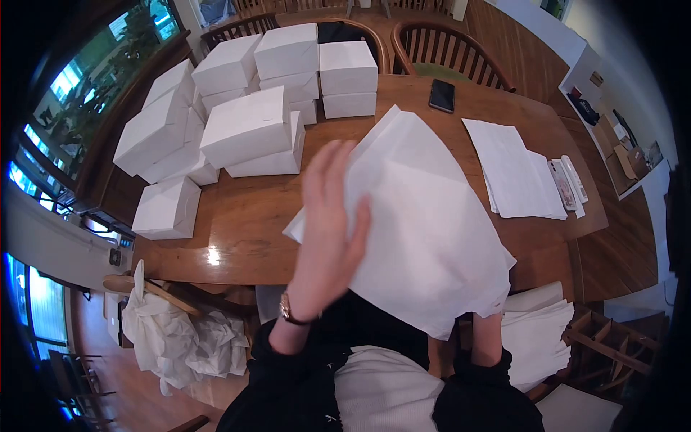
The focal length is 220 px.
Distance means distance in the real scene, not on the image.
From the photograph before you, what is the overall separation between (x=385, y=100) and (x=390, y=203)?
42.9cm

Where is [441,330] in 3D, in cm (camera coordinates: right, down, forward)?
(15.3, 17.5, 29.7)

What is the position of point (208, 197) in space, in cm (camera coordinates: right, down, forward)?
(-32.0, -5.2, 44.8)

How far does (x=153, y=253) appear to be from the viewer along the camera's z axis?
39.6 centimetres

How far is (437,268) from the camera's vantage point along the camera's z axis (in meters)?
0.263

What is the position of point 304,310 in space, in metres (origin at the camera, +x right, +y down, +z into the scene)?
(-0.042, 0.093, 0.213)

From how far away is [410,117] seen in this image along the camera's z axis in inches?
10.86

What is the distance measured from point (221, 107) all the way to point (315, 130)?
234mm

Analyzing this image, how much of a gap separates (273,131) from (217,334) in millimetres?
507

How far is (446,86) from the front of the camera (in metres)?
0.565

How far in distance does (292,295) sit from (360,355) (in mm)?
231

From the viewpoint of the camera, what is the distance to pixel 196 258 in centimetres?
38.7

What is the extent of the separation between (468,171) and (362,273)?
1.218 feet

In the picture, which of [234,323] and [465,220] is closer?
[465,220]

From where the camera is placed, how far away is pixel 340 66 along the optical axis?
0.392 meters

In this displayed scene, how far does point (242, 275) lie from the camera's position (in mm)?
376

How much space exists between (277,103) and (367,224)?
11.22 inches

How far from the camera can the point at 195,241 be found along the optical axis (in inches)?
15.91

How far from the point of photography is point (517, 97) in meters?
0.640
